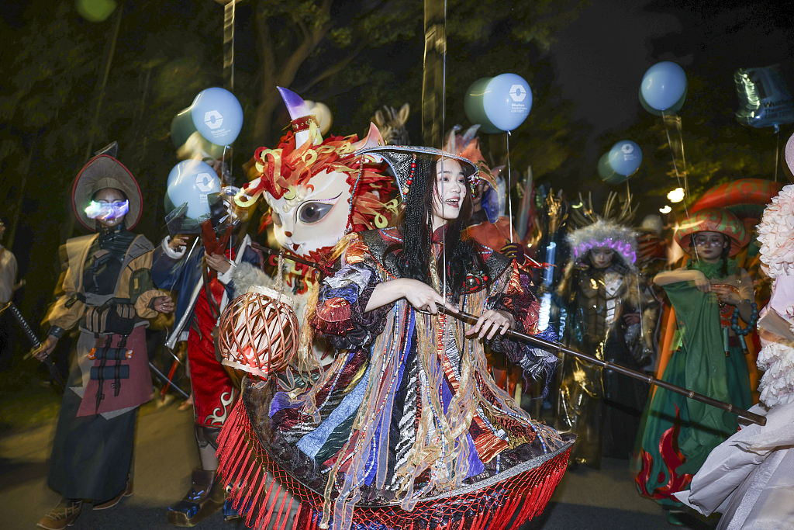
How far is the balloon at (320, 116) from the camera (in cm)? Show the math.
Edges: (307, 99), (324, 135)
Actual size ~ 21.3 cm
Size in pixels = sqrt((324 - 307)**2 + (135 - 99)**2) = 40 px
Focal length ~ 550 px
Depth = focal length * actual size / size in pixels = 550 * 21.3 / 40 = 292.9 cm
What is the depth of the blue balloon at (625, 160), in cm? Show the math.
Edges: (628, 140), (628, 176)
Actual size ~ 22.8 cm
Size in pixels = 176 - 140 = 36 px
Depth = focal length * actual size / size in pixels = 550 * 22.8 / 36 = 348.3 cm
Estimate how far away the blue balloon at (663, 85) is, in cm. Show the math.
Edges: (659, 62), (659, 115)
Actual size ~ 29.4 cm
Size in pixels = 115 - 62 = 53 px
Depth = focal length * actual size / size in pixels = 550 * 29.4 / 53 = 305.1 cm
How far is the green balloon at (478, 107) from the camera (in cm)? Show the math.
Edges: (478, 78), (490, 133)
Actual size ~ 34.3 cm
Size in pixels = sqrt((490 - 478)**2 + (133 - 78)**2) = 56 px
Depth = focal length * actual size / size in pixels = 550 * 34.3 / 56 = 336.9 cm
